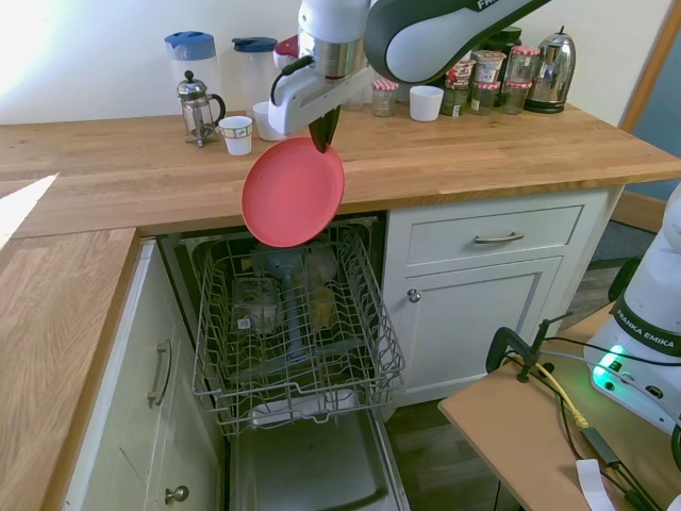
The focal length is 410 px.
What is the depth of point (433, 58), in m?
0.413
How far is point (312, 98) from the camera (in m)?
0.564
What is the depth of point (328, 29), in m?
0.480
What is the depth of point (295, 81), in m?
0.531
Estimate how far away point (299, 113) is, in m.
0.560
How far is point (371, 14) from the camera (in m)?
0.415
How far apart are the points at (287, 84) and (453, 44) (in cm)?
21.5
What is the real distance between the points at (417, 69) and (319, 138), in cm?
26.4
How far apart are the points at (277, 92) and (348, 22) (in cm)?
11.8
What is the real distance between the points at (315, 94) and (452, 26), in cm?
22.1
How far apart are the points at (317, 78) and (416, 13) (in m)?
0.186
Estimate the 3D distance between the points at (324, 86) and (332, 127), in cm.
10.2
